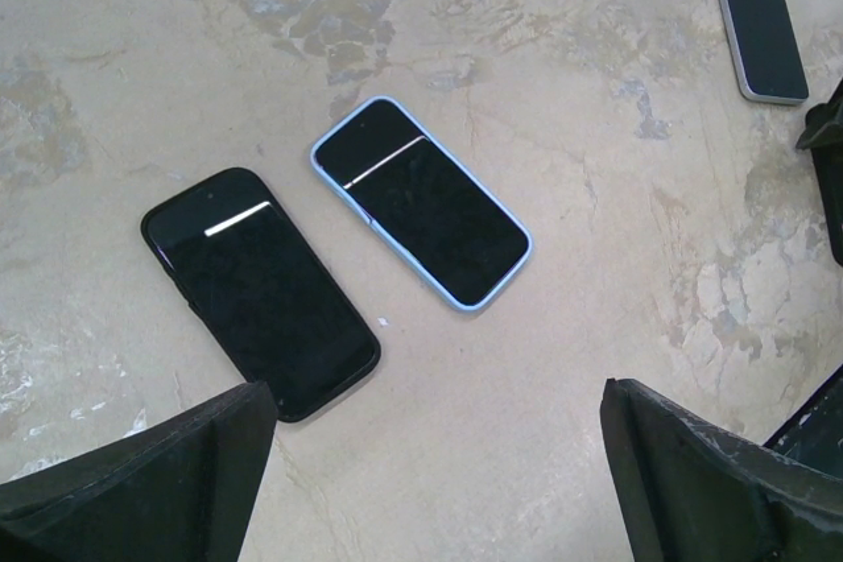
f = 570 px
The lateral move that lines the hand up with the black phone at 272,305 is 10.8 cm to the left.
The blue-edged phone at 384,165 is located 25.6 cm from the end effector's fingertips.
Relative to the end effector, the light blue case at 380,231 falls on the left.
In the gripper's forward direction, the gap from the tips to the black phone at 272,305 measures 14.1 cm.
